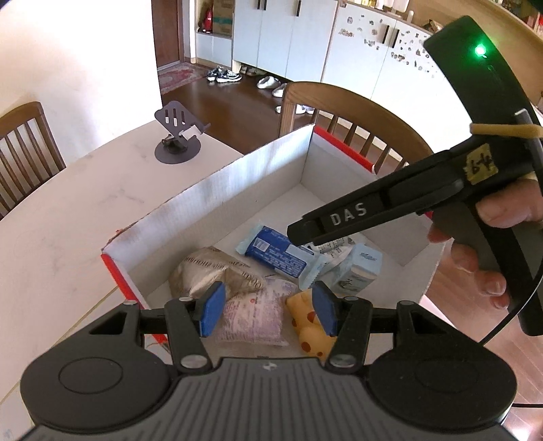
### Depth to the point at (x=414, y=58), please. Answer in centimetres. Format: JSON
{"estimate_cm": 111.4}

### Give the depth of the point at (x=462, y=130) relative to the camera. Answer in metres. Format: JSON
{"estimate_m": 1.187}

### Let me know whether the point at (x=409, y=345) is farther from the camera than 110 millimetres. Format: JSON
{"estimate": false}

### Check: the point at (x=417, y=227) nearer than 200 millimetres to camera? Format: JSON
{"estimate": false}

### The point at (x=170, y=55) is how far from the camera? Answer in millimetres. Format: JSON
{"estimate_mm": 2209}

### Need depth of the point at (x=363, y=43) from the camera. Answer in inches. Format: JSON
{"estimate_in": 50.0}

